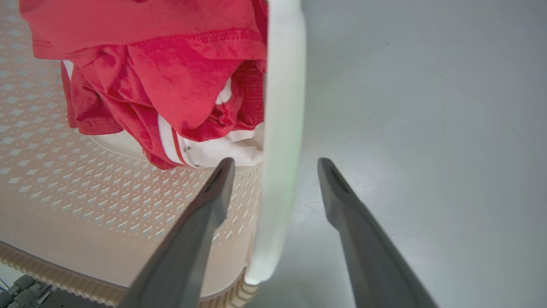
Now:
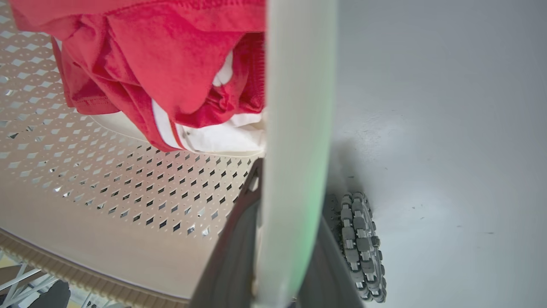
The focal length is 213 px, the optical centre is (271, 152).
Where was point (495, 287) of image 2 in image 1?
out of view
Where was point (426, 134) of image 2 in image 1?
[420, 269]
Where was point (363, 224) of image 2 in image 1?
out of view
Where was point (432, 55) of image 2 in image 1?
[423, 184]
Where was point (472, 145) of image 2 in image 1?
[476, 281]
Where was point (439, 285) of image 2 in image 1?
out of view
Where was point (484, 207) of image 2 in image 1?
out of view
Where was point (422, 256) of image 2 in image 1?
out of view
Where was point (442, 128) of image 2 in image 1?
[439, 264]
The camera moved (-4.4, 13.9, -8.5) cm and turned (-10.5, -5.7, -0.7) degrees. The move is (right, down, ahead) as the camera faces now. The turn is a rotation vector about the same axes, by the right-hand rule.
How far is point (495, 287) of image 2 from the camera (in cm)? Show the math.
Same point in image 1: out of view, so can't triangulate
Depth by eye ≈ 50.0 cm
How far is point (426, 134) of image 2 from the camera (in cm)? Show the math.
Same point in image 1: (420, 269)
Lens distortion: too large to triangulate
Depth by eye ≈ 36.2 cm
